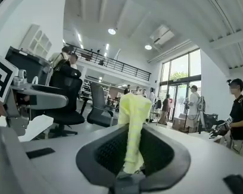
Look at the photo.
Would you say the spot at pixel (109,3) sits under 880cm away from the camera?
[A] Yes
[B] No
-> [A] Yes
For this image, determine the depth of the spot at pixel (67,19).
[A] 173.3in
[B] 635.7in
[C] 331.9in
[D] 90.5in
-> [A] 173.3in
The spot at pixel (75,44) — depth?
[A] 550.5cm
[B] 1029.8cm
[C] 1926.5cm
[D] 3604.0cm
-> [A] 550.5cm
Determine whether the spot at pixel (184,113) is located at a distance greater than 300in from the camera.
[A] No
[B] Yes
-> [A] No
